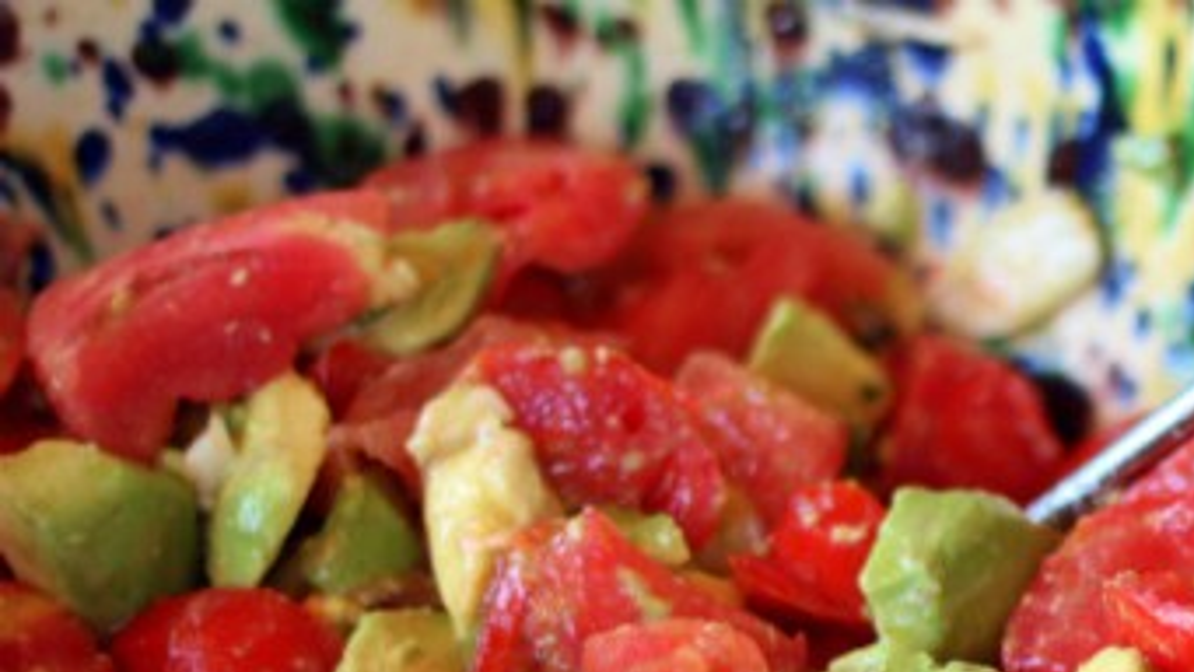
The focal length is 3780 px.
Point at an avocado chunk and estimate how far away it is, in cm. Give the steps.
Pixel: (474, 491)
Opposite edges: (470, 635), (474, 386)
Apparent size = √((474 − 470)² + (635 − 386)²) = 249 px
Physical size ≈ 3.2 cm
Depth = focal length × physical size ÷ apparent size = 3780 × 3.2 ÷ 249 = 48.6 cm
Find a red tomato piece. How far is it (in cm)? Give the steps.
Pixel: (201, 316)
Opposite edges: (43, 390), (383, 222)
Apparent size = √((383 − 43)² + (390 − 222)²) = 379 px
Physical size ≈ 5.0 cm
Depth = focal length × physical size ÷ apparent size = 3780 × 5.0 ÷ 379 = 49.9 cm
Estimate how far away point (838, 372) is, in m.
0.531
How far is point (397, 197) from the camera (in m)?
0.531
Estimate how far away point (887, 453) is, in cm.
53.3
